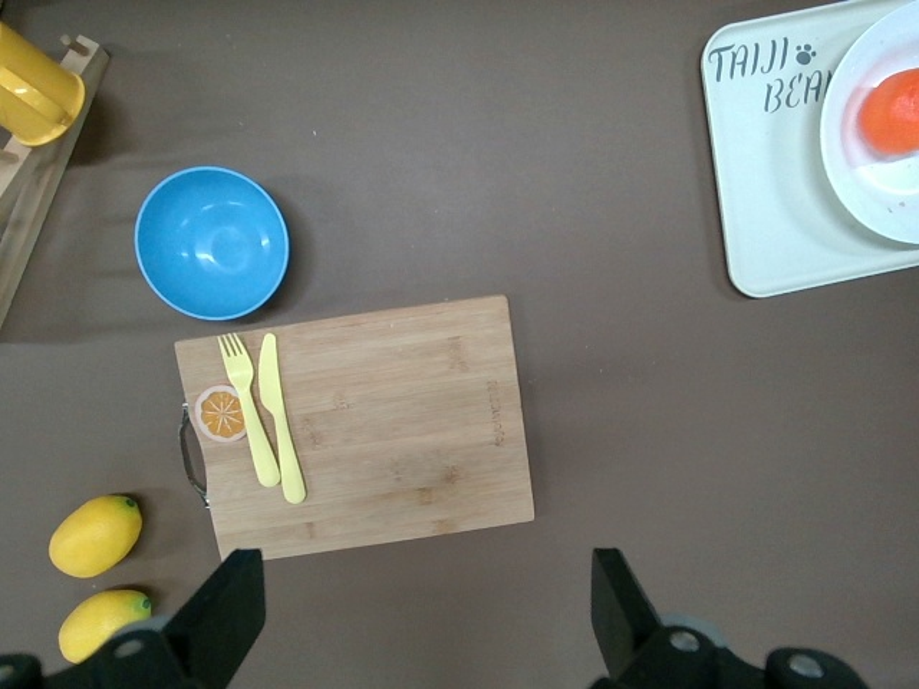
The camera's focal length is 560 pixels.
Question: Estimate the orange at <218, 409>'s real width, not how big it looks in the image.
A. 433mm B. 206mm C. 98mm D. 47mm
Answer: D.

